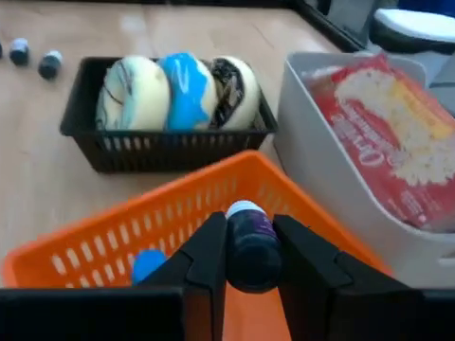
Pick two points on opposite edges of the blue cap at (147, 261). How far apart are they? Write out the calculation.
Actual size ≈ 1.4 cm
Edge pixels: (133, 273), (160, 251)
Size in the image = √((160 - 133)² + (273 - 251)²) = 35 px
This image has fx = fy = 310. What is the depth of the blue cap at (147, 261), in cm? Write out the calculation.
Depth = focal length · actual size / size in the image = 310 · 1.4 / 35 = 12.4 cm
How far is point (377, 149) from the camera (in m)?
0.225
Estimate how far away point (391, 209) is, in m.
0.201
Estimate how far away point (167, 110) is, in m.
0.222
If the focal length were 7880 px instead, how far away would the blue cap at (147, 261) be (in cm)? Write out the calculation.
Depth = focal length · actual size / size in the image = 7880 · 1.4 / 35 = 315.2 cm
